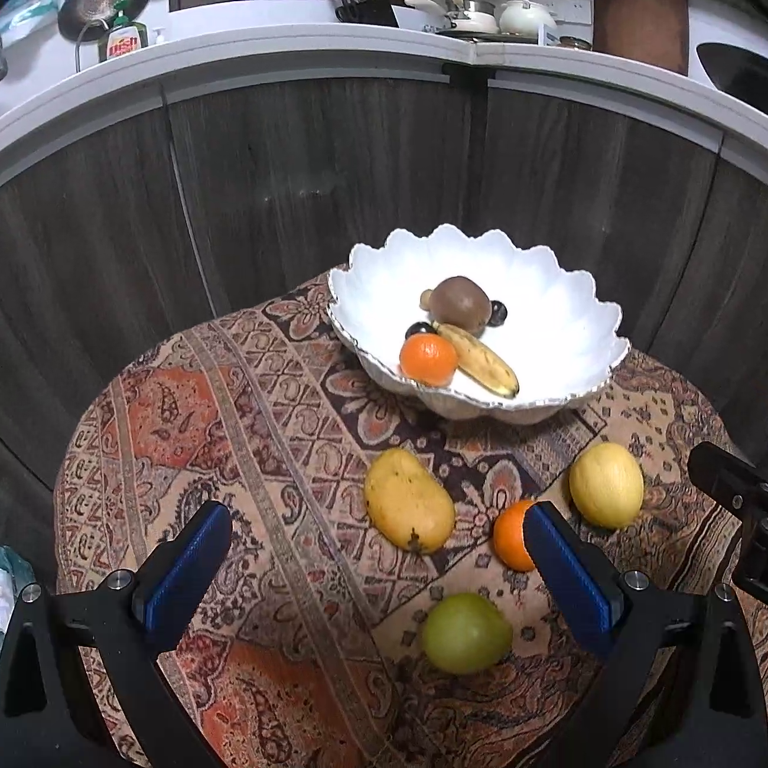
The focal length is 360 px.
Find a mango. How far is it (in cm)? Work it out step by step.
Pixel: (409, 499)
Edge pixels: (377, 530), (435, 478)
Apparent size = √((435 - 377)² + (530 - 478)²) = 78 px
True size ≈ 4.9 cm
Distance = focal length × true size / apparent size = 360 × 4.9 / 78 = 22.6 cm
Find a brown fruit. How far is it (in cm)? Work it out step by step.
Pixel: (462, 303)
Edge pixels: (431, 292), (491, 313)
Apparent size = √((491 - 431)² + (313 - 292)²) = 64 px
True size ≈ 6.2 cm
Distance = focal length × true size / apparent size = 360 × 6.2 / 64 = 34.9 cm
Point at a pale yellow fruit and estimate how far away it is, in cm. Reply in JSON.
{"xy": [606, 484], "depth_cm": 20.0}
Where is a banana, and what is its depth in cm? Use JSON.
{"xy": [485, 363], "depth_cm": 29.3}
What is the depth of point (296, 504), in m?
0.244
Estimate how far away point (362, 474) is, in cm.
26.1
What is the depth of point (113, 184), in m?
0.259
